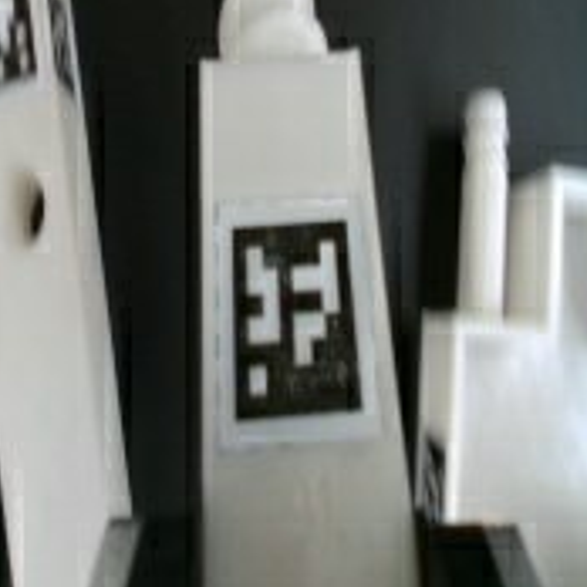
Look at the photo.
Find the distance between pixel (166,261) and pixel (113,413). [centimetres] That's roughly 3.6 centimetres.
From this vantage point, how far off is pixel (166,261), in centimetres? Pixel (166,261) sits about 19.4 centimetres away.
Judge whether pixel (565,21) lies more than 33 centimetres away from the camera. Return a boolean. False
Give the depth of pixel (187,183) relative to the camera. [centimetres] It's roughly 19.5 centimetres from the lens.
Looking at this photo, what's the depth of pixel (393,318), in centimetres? Roughly 20.3 centimetres from the viewpoint.
